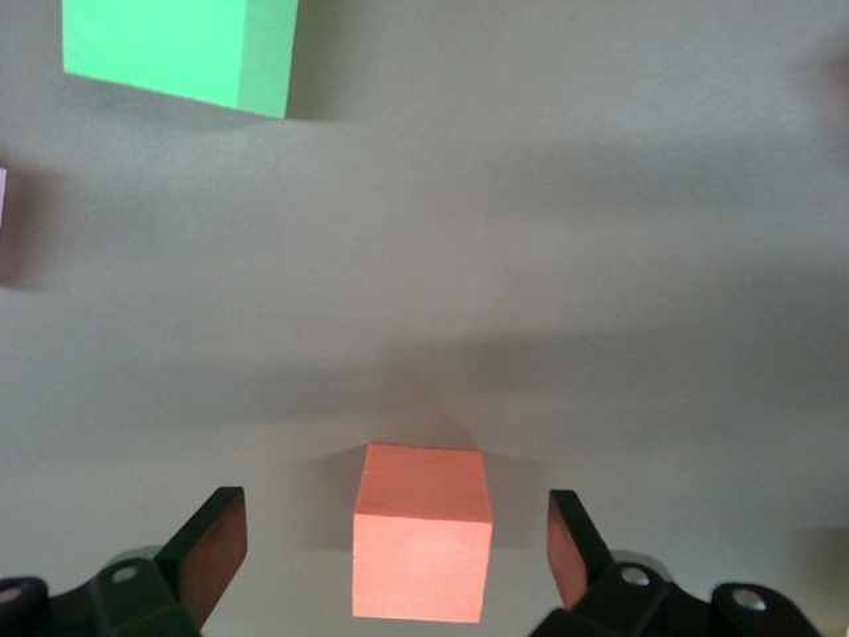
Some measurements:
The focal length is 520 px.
finger alignment to the green block at (216, 52): 2.4 in to the left, 6.0 in up
end effector approach distance the green block at (216, 52): 0.9 in
side shift to align with the orange block at (422, 516): 0.3 in to the right
